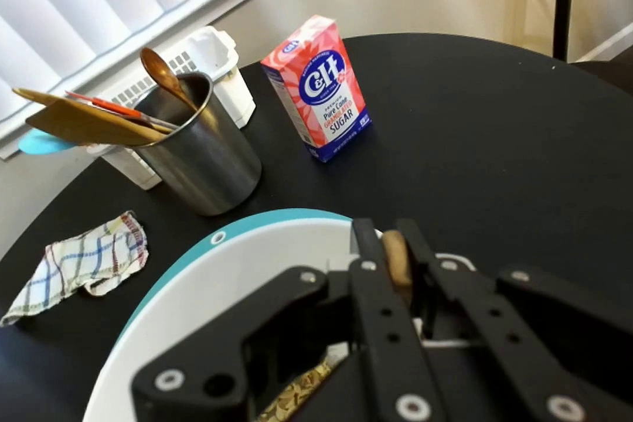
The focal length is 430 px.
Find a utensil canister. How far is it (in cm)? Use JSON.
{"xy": [204, 160], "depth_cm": 56.2}
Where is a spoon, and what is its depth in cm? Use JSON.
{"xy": [157, 68], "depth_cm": 57.6}
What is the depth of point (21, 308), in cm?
66.3
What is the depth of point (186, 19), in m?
0.849
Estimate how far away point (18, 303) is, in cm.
66.9
